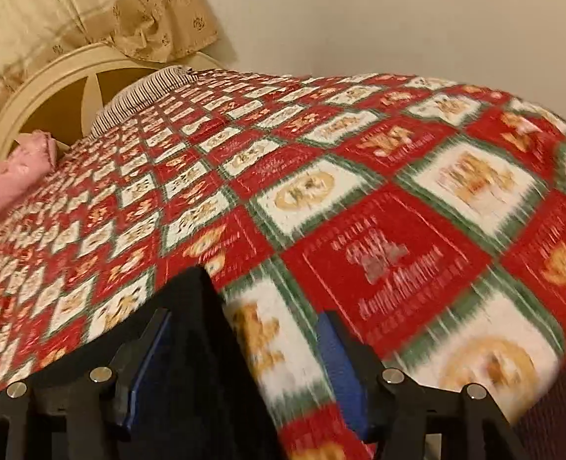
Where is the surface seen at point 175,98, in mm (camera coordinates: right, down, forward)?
(-422, -536, 1090)

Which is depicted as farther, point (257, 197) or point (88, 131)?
point (88, 131)

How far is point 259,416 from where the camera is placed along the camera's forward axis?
0.122m

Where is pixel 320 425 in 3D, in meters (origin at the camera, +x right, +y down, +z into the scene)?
(0.019, 0.086, 0.114)

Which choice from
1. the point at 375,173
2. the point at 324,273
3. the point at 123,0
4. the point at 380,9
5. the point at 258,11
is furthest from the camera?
the point at 258,11

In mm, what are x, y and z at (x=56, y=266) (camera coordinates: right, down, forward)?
(-400, 65, 427)

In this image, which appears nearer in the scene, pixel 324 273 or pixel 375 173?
pixel 324 273

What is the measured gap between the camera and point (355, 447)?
102 mm

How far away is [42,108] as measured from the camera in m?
1.250

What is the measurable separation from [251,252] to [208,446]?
0.131m

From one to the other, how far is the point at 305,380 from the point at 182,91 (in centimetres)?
126.9

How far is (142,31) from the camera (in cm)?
133.5

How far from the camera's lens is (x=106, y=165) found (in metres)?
0.761

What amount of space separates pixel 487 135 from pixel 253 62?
6.176 feet

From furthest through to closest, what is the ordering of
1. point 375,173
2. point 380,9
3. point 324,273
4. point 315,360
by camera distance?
1. point 380,9
2. point 375,173
3. point 324,273
4. point 315,360

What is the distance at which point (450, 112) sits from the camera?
0.863 feet

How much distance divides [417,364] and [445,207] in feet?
0.336

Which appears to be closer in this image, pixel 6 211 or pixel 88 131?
pixel 6 211

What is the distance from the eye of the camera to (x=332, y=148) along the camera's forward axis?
11.58 inches

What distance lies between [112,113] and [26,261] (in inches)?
39.58

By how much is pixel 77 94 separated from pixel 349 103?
168.0 cm

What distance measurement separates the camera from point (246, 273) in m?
0.196

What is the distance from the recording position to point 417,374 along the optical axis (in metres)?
0.117
